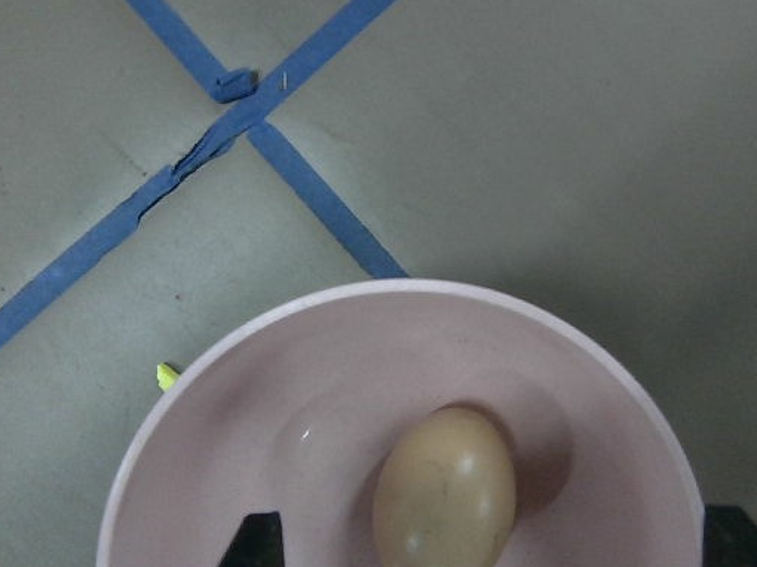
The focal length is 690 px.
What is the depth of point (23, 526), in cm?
23.3
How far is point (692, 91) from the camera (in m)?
0.237
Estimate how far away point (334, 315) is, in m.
0.179
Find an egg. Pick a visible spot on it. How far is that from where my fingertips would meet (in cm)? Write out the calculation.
Where the fingertips would meet: pixel (487, 527), depth ≈ 16.0 cm
Egg: pixel (446, 495), depth ≈ 19.7 cm
Forward = object depth - fingertip depth = 19.7 - 16.0 = 3.7 cm
Right of the fingertips ≈ -0.9 cm
Down from the fingertips ≈ 0.4 cm
Distance = √(forward² + right² + down²) = √(3.7² + (-0.9)² + 0.4²) = 3.8 cm
